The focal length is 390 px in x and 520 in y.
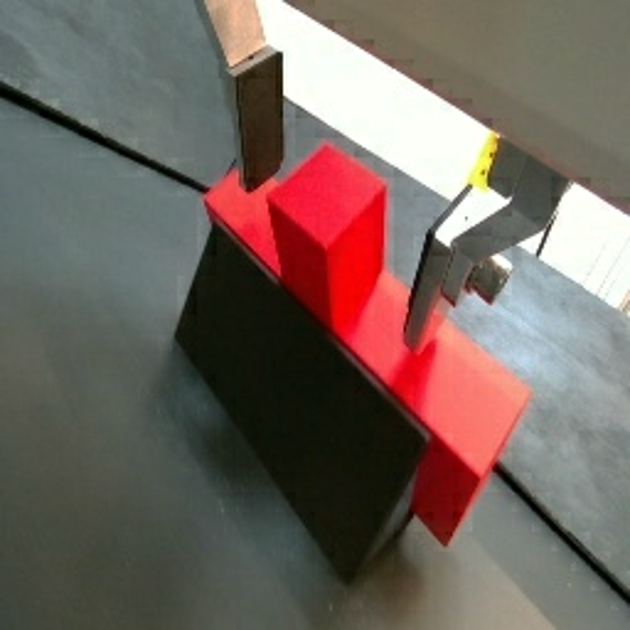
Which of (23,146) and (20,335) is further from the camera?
(23,146)

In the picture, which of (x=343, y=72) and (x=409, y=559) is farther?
(x=343, y=72)

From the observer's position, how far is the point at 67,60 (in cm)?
36.3

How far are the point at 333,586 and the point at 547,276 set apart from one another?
1.277ft

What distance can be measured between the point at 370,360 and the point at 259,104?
0.269ft

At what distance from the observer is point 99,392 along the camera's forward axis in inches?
5.32

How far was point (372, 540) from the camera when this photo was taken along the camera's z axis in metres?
0.13

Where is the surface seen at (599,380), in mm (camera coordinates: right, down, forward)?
(264, 43, 345)

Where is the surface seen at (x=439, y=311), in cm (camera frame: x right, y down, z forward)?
(4.1, -0.1, 11.9)

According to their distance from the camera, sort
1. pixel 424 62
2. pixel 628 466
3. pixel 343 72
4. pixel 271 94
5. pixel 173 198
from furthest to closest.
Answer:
pixel 343 72 → pixel 173 198 → pixel 628 466 → pixel 271 94 → pixel 424 62

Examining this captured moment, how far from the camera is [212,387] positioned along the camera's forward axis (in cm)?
17.5

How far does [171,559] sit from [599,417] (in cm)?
36.5

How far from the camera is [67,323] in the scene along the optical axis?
0.15 meters

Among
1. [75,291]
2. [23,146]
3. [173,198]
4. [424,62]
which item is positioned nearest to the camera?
[424,62]

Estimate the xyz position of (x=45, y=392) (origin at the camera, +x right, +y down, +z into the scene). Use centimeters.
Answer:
(-8.3, 1.8, 12.1)

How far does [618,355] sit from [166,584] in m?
0.42

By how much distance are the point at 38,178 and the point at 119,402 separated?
0.17 metres

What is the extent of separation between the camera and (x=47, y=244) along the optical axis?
189mm

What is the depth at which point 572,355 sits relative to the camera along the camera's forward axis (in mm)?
360

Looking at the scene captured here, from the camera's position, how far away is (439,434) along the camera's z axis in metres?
0.12

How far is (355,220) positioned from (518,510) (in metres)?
0.24

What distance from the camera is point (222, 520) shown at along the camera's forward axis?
0.404ft

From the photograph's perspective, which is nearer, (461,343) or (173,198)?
(461,343)
